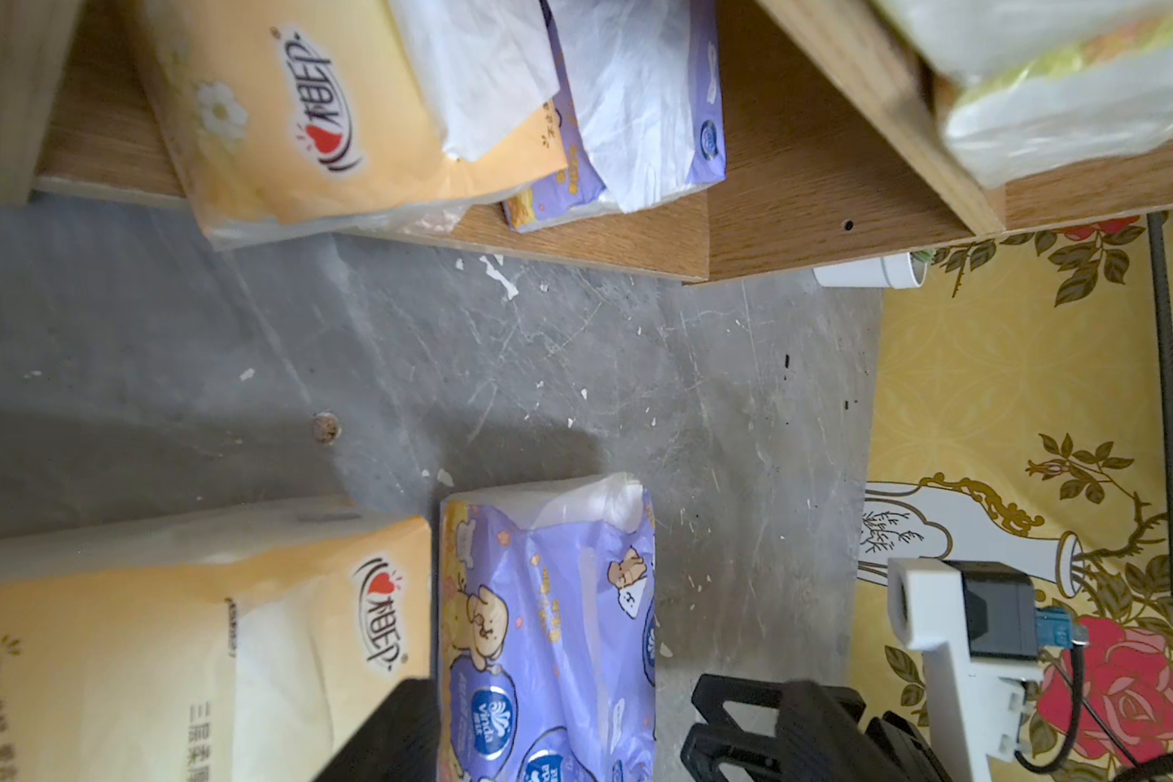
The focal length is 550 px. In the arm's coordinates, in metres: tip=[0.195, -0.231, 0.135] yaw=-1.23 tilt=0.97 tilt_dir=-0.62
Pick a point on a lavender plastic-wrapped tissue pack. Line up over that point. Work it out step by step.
Lavender plastic-wrapped tissue pack: at (543, 550)
Spot straight below the gripper: (376, 612)
Offset right in the image ≈ 0.067 m
Offset up in the image ≈ 0.003 m
Image right, in the arm's axes = (cos(yaw), sin(yaw)) = (cos(-1.23), sin(-1.23)) = (0.334, -0.942)
Image up, in the arm's axes = (-sin(yaw), cos(yaw)) = (0.942, 0.334)
Move = offset right * image right + offset up * image up = 0.067 * (0.334, -0.942) + 0.003 * (0.942, 0.334) = (0.025, -0.062) m
New position = tip + move = (0.195, -0.231) + (0.025, -0.062) = (0.220, -0.293) m
Distance to move = sqrt(0.025^2 + (-0.062)^2) = 0.067 m
Already lined up (within 0.02 m)? 0.067 >= 0.02, so no
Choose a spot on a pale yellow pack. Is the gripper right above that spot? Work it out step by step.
Pale yellow pack: at (299, 129)
Spot straight below the gripper: (376, 612)
Offset right in the image ≈ -0.027 m
Offset up in the image ≈ 0.107 m
Image right, in the arm's axes = (cos(yaw), sin(yaw)) = (cos(-1.23), sin(-1.23)) = (0.334, -0.942)
Image up, in the arm's axes = (-sin(yaw), cos(yaw)) = (0.942, 0.334)
Move = offset right * image right + offset up * image up = -0.027 * (0.334, -0.942) + 0.107 * (0.942, 0.334) = (0.092, 0.061) m
New position = tip + move = (0.195, -0.231) + (0.092, 0.061) = (0.287, -0.170) m
Distance to move = sqrt(0.092^2 + 0.061^2) = 0.110 m
Lined up (within 0.02 m)? 0.110 >= 0.02, so no
